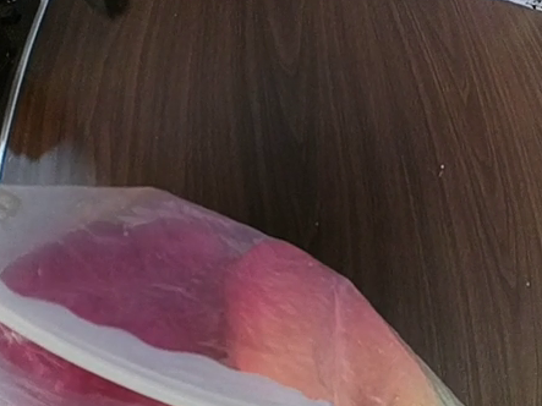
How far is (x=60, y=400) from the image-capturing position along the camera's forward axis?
0.688 ft

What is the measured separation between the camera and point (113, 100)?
0.36m

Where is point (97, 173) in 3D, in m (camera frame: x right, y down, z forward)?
(-0.149, -0.026, 0.334)

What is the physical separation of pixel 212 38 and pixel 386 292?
29.2 cm

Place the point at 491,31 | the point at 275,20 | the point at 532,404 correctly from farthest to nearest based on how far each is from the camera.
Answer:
the point at 491,31
the point at 275,20
the point at 532,404

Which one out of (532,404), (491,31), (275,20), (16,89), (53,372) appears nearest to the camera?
(53,372)

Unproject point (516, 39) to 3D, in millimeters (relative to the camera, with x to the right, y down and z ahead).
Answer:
(322, -224, 456)

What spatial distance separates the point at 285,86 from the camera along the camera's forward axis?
0.38m

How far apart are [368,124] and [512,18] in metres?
0.32

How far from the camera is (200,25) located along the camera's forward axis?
0.40 metres

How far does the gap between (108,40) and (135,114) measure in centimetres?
9.9

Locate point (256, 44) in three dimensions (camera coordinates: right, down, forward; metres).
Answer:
(-0.017, -0.158, 0.396)

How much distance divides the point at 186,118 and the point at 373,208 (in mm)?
182

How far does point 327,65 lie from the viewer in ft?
1.30

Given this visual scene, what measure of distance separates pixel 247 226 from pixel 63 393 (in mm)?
186

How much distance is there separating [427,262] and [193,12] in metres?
0.34

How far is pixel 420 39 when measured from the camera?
1.400 feet

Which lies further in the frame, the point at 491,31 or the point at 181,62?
the point at 491,31

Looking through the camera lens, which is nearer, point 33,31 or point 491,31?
point 33,31

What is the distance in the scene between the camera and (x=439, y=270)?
13.21 inches

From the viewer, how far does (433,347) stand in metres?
0.31

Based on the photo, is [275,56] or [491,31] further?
[491,31]

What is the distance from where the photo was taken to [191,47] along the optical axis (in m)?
0.39
